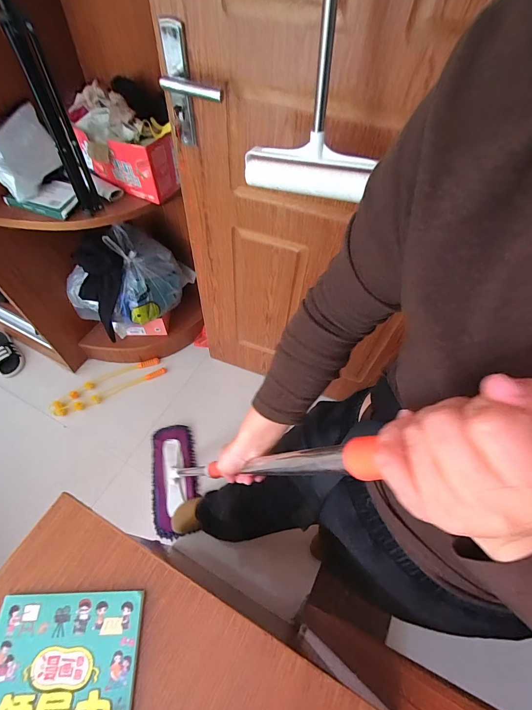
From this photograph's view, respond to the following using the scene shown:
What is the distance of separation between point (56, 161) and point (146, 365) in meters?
0.786

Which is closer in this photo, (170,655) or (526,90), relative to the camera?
(526,90)

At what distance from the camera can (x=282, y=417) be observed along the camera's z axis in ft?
1.331

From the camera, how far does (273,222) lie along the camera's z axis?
0.845m

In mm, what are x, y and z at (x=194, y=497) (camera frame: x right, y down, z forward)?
(-268, 536, 1146)

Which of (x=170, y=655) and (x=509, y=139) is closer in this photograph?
(x=509, y=139)

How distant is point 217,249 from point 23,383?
1136mm

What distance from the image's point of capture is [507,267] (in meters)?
0.176

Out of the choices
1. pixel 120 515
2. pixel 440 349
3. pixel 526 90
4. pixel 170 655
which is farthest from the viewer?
pixel 120 515

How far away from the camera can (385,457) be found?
0.162 m

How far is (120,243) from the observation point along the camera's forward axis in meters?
1.170

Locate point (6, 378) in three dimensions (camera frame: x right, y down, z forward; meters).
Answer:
(-1.187, 0.114, 1.415)

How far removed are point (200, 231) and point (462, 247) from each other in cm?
88.9

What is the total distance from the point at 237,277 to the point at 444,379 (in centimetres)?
90.0

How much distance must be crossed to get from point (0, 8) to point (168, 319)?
932 mm

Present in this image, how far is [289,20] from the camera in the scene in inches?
21.65

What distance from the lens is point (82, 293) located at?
3.678 feet

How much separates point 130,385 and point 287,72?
1188 mm

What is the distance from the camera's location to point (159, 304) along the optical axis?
1238 millimetres

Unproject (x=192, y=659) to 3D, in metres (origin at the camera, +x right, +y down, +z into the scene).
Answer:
(-0.087, 0.360, 0.347)

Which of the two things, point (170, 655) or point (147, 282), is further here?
point (147, 282)

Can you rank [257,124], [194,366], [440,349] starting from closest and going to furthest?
[440,349] < [257,124] < [194,366]

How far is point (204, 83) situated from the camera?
647 mm
